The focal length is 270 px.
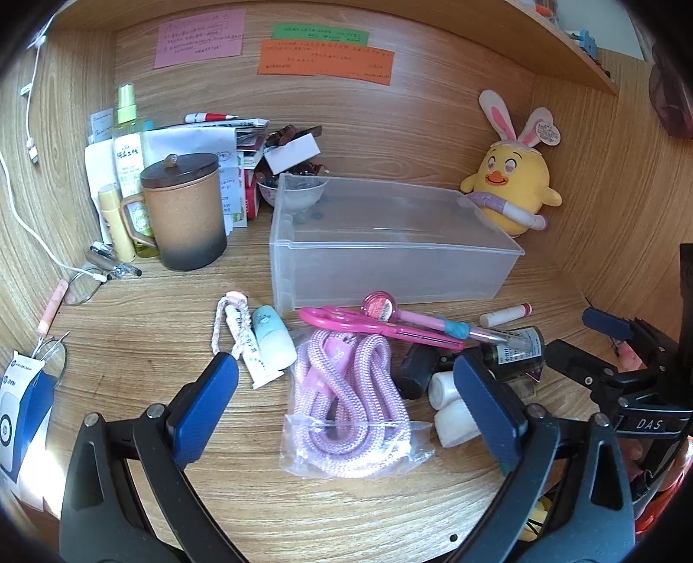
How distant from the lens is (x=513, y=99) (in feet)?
1.319

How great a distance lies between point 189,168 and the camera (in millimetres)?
204

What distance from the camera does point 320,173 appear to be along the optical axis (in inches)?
14.88

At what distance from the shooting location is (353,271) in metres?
0.237

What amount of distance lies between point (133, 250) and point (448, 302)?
382 mm

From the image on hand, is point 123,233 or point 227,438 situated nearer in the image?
point 227,438

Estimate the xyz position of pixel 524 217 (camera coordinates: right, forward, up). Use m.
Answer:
(0.304, 0.373, 0.108)

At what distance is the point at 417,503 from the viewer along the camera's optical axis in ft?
0.409

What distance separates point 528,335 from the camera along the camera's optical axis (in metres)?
0.187

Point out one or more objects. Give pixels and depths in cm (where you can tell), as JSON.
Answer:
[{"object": "bagged pink rope", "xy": [347, 403]}, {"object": "clear bin", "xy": [381, 251]}, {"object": "scissors", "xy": [360, 323], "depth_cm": 21.0}, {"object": "worktop", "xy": [243, 498], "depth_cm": 11.5}]

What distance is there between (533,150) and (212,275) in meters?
0.534

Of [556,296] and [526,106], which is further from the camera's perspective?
[526,106]

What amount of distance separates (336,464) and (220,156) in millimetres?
320

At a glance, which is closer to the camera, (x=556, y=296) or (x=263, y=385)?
(x=263, y=385)

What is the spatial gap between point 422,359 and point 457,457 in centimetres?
8.4

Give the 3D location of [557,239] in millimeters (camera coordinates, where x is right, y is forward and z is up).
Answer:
(404, 389, 80)

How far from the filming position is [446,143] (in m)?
0.463

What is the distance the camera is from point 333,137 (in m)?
0.401
